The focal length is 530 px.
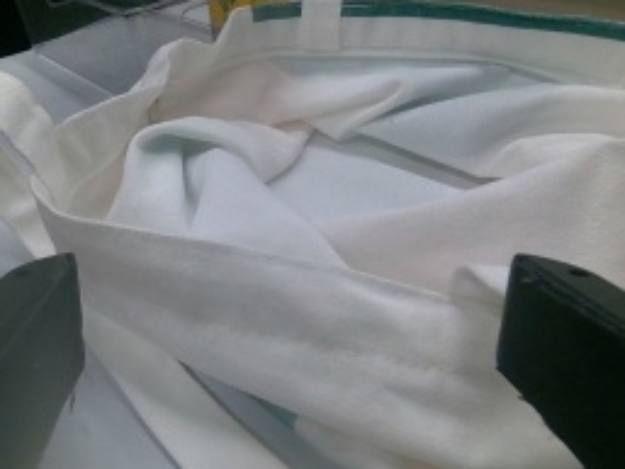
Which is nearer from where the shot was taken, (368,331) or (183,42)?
(368,331)

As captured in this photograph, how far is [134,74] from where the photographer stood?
367mm

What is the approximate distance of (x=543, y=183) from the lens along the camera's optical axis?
18.6 centimetres

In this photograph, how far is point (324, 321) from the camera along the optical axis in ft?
0.53

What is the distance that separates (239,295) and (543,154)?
0.524 feet

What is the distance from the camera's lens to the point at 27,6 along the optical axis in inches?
17.99

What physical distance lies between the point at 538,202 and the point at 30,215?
0.20 metres

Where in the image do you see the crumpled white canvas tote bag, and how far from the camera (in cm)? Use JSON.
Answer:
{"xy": [409, 261], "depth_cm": 19.4}

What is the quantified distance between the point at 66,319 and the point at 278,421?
0.12 m

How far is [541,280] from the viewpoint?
93 mm

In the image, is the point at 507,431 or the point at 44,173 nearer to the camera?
the point at 507,431

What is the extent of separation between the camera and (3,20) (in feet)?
3.24

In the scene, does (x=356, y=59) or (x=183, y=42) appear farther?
(x=356, y=59)

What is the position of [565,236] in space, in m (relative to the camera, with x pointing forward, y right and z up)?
(0.182, 0.080, -0.001)

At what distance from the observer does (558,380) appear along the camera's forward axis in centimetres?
8.9

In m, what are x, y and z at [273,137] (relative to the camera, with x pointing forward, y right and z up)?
(0.306, -0.023, 0.056)

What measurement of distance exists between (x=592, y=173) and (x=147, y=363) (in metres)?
0.17

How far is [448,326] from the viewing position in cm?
15.9
